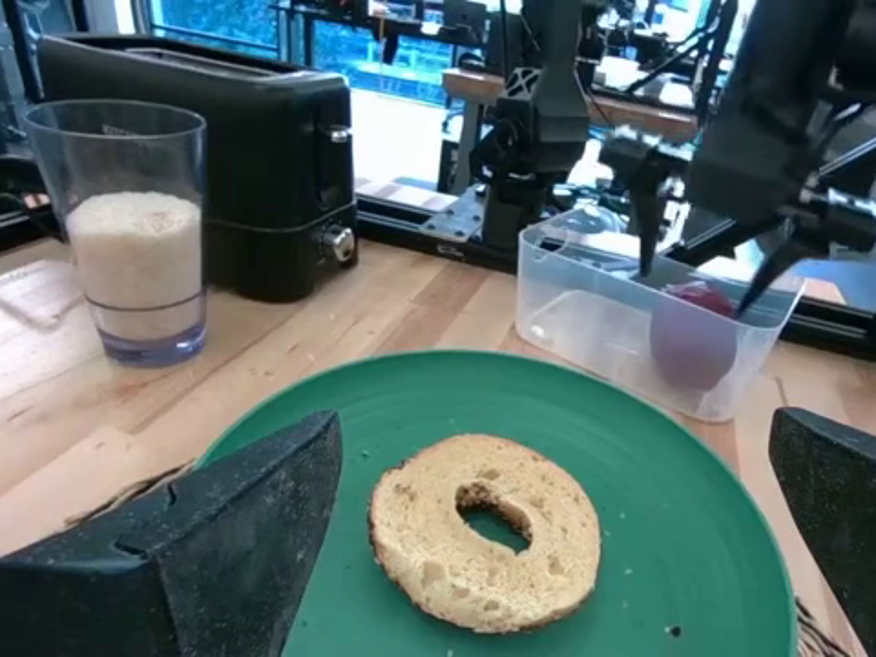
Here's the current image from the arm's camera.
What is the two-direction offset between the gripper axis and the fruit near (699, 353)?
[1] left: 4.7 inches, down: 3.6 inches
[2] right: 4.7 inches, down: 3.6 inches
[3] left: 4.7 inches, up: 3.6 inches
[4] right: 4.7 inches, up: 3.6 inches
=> 2
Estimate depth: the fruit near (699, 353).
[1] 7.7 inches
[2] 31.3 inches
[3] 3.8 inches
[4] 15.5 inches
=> 4
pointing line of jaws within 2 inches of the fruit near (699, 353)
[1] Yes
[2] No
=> 2
